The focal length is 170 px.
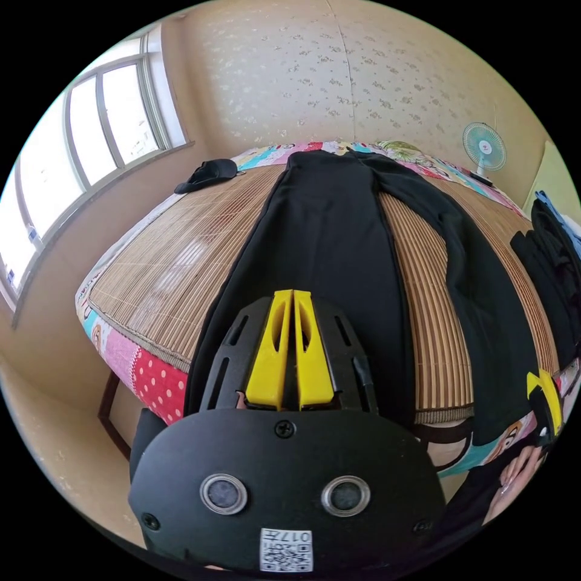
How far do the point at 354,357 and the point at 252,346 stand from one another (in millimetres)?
50

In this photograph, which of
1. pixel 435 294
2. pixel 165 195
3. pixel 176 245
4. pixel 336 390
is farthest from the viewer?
pixel 165 195

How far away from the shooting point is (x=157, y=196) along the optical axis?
2.689 ft

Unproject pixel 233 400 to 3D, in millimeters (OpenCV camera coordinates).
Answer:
(-23, 41, 58)

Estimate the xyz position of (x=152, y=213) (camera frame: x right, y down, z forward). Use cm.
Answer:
(-59.6, -35.0, 52.8)

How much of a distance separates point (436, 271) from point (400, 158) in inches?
39.03

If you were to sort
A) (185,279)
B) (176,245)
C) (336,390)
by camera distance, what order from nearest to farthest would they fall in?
1. (336,390)
2. (185,279)
3. (176,245)

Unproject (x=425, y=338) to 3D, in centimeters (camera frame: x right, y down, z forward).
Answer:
(12.6, 4.1, 13.0)

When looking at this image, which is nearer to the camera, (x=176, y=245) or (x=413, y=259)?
(x=413, y=259)

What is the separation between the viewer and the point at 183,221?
0.385 m

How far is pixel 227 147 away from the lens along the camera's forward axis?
110.8 centimetres

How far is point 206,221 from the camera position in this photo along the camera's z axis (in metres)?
0.356

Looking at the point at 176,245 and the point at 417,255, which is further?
the point at 176,245

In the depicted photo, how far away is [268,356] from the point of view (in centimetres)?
7.6

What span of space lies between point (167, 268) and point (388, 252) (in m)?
0.352

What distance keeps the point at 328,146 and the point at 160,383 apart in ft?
4.515

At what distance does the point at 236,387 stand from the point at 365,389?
0.054 meters

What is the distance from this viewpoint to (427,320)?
14.1 centimetres

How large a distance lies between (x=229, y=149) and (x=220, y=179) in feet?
3.319

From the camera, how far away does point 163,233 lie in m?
0.365

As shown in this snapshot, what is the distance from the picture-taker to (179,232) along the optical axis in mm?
349

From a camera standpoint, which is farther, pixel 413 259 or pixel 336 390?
pixel 413 259

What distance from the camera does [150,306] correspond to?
208mm
